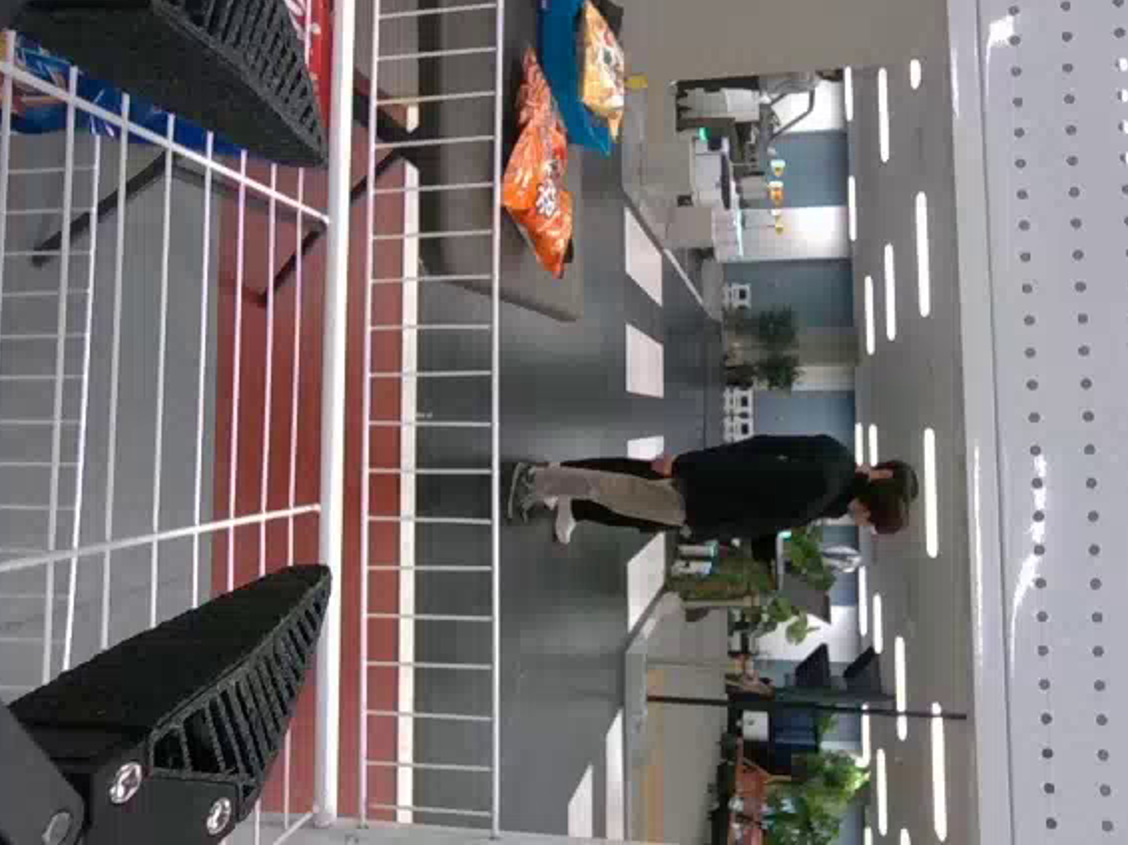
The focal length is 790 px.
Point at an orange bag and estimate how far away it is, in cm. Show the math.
Pixel: (541, 206)
Edges: (525, 61), (543, 263)
Span in pixels = √((543 − 525)² + (263 − 61)²) = 203 px
True span ≈ 33.2 cm
Distance = focal length × true span / span in pixels = 790 × 33.2 / 203 = 129.2 cm
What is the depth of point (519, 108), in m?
1.253
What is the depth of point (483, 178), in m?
1.137
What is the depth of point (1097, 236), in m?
0.379
